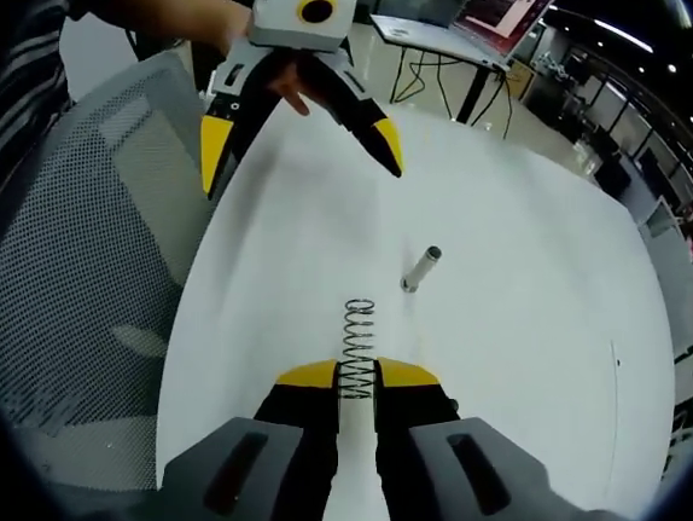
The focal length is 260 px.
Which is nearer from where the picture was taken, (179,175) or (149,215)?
(149,215)

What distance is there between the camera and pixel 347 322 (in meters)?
0.20

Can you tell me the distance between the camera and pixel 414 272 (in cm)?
20.6

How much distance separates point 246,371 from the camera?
0.17 meters

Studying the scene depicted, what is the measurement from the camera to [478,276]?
0.801 ft

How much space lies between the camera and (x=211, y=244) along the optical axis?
219 mm

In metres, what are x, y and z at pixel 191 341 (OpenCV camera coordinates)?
(-0.125, 0.067, 0.172)

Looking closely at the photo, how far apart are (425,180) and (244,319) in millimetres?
266

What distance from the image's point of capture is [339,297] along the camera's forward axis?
0.696ft

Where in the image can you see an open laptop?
[505, 15]

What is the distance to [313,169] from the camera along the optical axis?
28.8 cm

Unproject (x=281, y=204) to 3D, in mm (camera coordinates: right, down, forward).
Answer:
(-67, -57, 254)

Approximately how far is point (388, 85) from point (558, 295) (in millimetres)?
2674

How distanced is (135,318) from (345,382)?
18.4cm

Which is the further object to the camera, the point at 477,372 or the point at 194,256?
the point at 194,256

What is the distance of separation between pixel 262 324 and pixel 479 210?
0.29 meters

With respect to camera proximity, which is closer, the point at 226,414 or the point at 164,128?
the point at 226,414

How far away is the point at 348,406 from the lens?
0.551 feet
